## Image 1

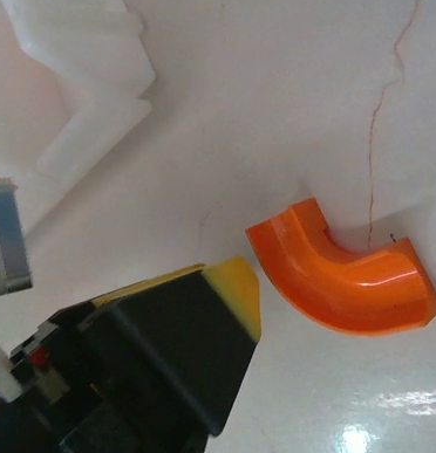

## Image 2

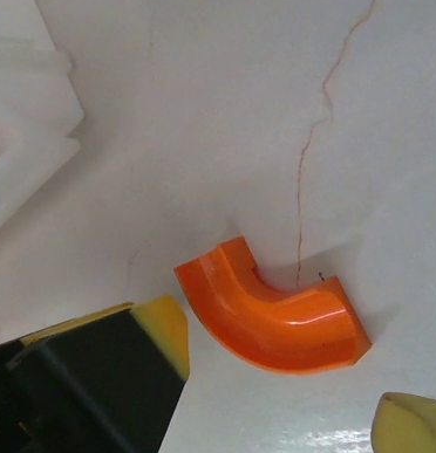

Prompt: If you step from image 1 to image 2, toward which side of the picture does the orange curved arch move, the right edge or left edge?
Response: left edge

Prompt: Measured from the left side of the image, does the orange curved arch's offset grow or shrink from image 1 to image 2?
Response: shrink

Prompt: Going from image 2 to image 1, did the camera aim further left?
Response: yes

